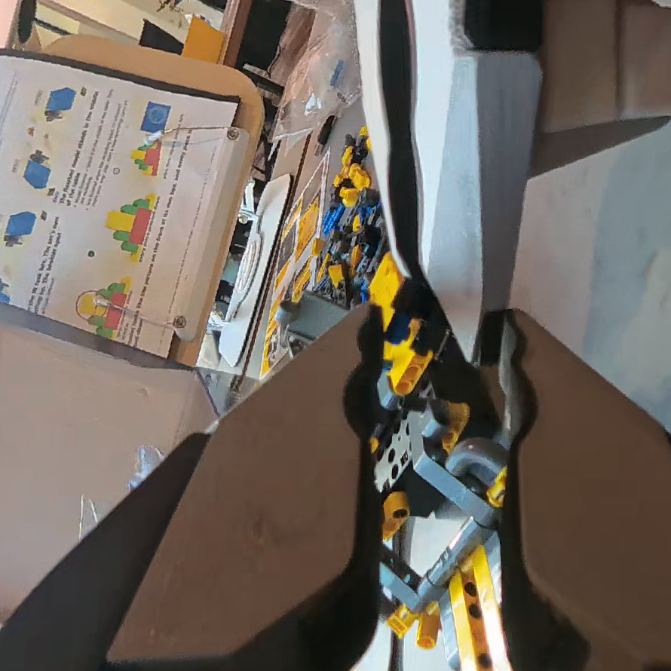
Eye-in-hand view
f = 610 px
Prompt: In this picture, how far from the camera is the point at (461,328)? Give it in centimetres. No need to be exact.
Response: 13

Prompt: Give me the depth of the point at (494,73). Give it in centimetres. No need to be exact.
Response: 10

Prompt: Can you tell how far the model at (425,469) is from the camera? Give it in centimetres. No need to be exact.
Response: 19

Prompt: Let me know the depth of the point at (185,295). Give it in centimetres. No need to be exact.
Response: 62

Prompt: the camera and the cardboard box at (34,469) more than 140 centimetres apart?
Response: No.

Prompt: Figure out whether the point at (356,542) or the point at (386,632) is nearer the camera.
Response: point at (356,542)

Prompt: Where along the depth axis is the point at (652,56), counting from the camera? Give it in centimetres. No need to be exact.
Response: 11

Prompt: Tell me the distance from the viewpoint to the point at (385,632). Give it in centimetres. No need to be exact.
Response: 25

